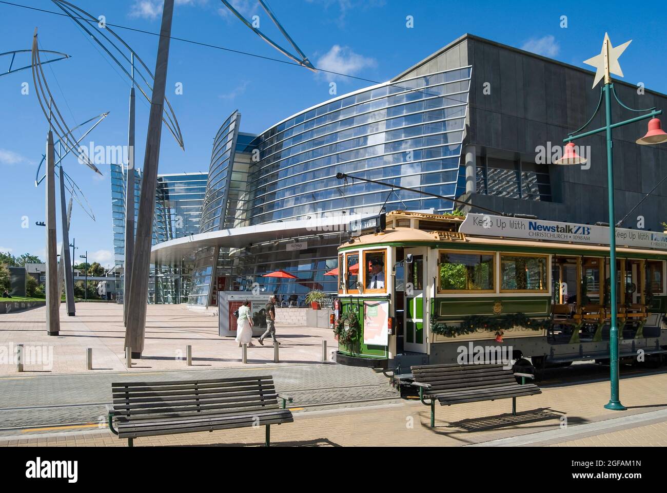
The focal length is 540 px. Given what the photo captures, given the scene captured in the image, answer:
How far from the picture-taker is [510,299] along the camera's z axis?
1205 cm

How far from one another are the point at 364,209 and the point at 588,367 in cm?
2551

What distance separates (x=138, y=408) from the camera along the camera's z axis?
6344 millimetres

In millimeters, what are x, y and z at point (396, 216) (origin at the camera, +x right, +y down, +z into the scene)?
(1423, -680, 12258)

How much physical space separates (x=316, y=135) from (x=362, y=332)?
1459 inches

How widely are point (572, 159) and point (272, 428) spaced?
330 inches

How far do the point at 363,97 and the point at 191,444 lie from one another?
39.5 metres

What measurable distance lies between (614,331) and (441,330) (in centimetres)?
323

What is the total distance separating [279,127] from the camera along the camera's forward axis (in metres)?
53.0

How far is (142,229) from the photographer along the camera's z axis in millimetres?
16250

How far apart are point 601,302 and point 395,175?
85.0 ft

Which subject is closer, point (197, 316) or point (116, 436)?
point (116, 436)

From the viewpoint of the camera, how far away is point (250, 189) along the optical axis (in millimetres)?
55531

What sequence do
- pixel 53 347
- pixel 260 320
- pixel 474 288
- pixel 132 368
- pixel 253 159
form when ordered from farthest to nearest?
pixel 253 159, pixel 260 320, pixel 53 347, pixel 132 368, pixel 474 288

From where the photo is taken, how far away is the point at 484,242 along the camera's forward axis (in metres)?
11.7

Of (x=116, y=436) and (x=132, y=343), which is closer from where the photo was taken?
(x=116, y=436)

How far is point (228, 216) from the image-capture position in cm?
5612

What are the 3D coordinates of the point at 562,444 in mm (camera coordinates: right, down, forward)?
(3029, 2615, 7156)

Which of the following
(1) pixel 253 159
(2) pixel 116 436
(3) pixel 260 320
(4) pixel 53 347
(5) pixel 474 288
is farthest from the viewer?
(1) pixel 253 159

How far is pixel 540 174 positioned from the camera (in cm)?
4100

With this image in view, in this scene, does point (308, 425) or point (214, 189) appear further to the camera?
point (214, 189)

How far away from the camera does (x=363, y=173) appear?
134 ft

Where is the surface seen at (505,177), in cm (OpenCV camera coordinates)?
(1261, -507, 3978)
